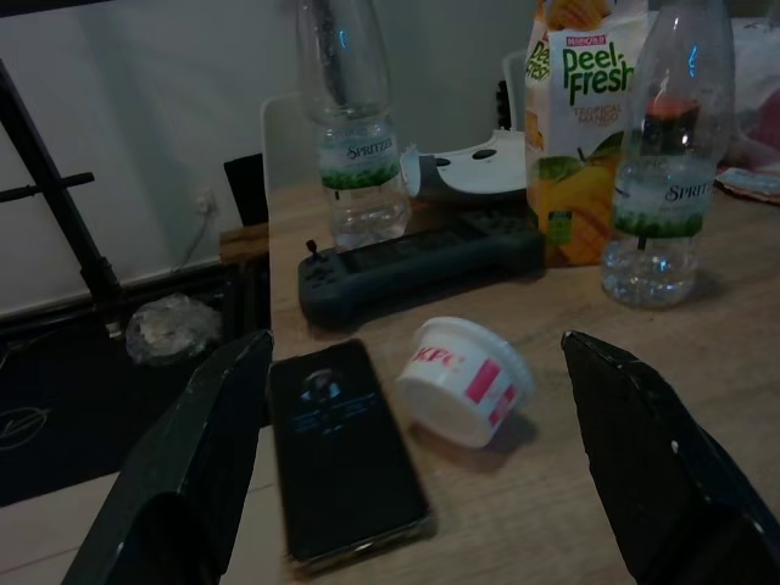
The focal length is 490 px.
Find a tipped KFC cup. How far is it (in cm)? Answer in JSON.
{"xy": [467, 379], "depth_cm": 23.8}
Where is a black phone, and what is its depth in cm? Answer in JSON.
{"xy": [345, 444], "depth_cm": 26.7}
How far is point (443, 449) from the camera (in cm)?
26.7
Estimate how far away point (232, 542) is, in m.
0.080
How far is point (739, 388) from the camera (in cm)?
28.2
